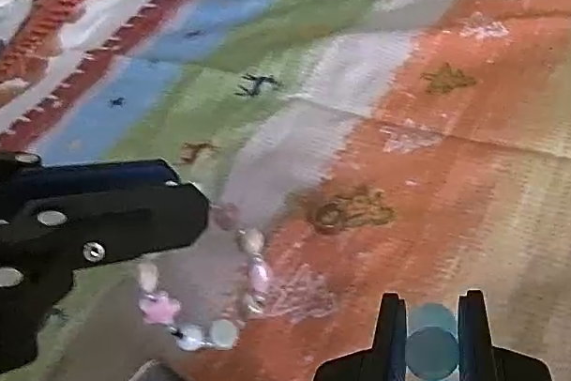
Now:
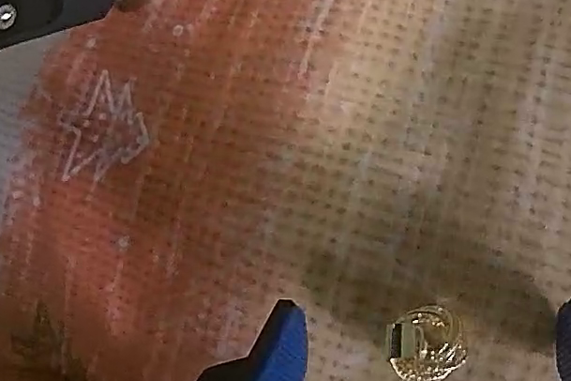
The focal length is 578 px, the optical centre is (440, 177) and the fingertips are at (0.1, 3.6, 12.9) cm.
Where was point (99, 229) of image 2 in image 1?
[291, 349]
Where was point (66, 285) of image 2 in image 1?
[257, 376]
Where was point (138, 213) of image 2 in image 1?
[323, 345]
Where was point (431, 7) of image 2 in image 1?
[508, 273]
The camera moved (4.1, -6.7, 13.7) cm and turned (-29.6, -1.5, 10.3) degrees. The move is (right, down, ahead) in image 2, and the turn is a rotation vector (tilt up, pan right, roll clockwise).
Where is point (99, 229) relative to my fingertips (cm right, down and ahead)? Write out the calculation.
In image 1: (291, 349)
Lens distortion: too large to triangulate
Estimated depth ≈ 15.6 cm
Right of the camera ≈ -10.5 cm
Down from the camera ≈ 1.6 cm
From the fingertips = (right, down, depth) − fingertips = (-10.5, 1.6, 15.6) − (0.1, 3.6, 12.9) = (-10.6, -2.0, 2.7) cm
Between the fingers? no
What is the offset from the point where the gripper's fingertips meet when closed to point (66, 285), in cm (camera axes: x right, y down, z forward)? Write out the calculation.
In image 1: (257, 376)
Lens distortion: too large to triangulate
Estimated depth ≈ 15.4 cm
Right of the camera ≈ -11.9 cm
Down from the camera ≈ 3.4 cm
From the fingertips = (right, down, depth) − fingertips = (-11.9, 3.4, 15.4) − (0.1, 3.6, 12.9) = (-12.0, -0.2, 2.5) cm
Between the fingers? no
